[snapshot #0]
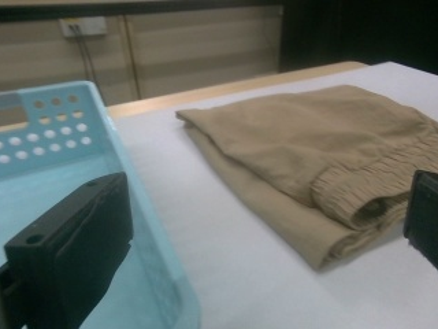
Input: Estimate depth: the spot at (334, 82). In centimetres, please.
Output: The camera is 53.8 centimeters from the spot at (334, 82).
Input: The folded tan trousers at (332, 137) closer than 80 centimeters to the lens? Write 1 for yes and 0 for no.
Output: 1
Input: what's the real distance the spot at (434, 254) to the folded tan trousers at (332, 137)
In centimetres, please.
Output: Just about 26.0 centimeters.
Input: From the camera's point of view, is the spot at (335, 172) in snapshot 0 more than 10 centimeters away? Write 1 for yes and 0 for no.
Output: 1
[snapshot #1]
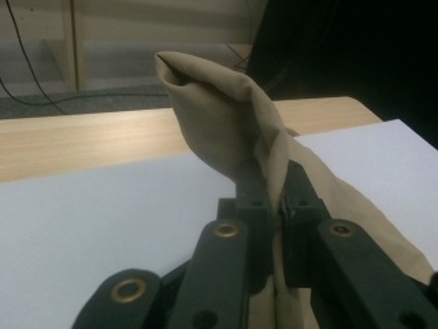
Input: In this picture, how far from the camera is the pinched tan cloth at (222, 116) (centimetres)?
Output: It's roughly 10.5 centimeters from the lens.
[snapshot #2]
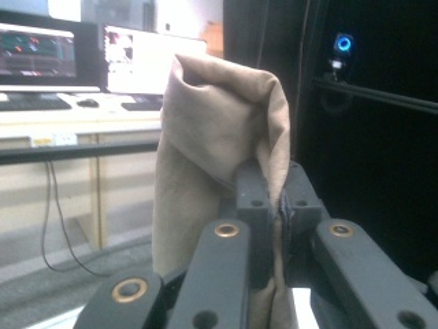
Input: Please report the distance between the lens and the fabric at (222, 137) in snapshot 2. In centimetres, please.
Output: Estimated at 10.4 centimeters.
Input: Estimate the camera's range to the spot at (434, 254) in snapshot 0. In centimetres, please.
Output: About 7.4 centimeters from the camera.
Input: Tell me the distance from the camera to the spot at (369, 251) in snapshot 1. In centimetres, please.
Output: Approximately 6.1 centimeters.
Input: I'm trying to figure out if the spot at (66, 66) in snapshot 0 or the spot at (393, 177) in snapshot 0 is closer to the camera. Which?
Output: It's the spot at (393, 177) in snapshot 0.
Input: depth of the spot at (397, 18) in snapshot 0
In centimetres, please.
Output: Looks like 124.5 centimeters.
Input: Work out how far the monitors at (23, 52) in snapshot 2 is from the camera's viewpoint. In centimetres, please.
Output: Estimated at 142.4 centimeters.
